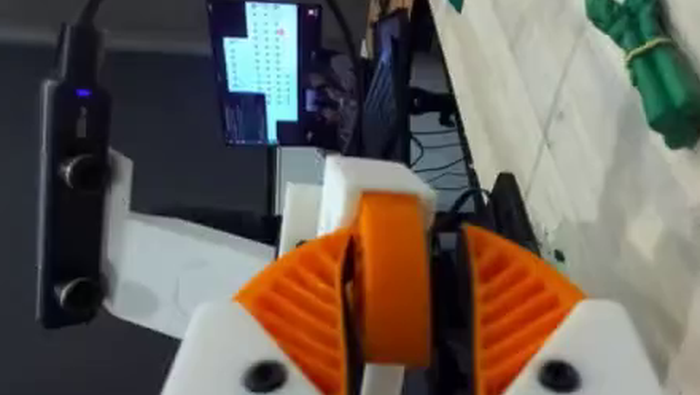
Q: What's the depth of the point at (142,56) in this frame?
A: approximately 264.7 centimetres
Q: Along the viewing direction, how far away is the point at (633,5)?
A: approximately 29.6 centimetres
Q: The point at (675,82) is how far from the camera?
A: approximately 25.9 centimetres
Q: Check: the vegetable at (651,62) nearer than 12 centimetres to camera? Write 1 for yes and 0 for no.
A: 0
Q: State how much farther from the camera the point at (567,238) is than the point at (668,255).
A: approximately 10.8 centimetres
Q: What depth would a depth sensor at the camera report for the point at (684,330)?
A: approximately 26.6 centimetres
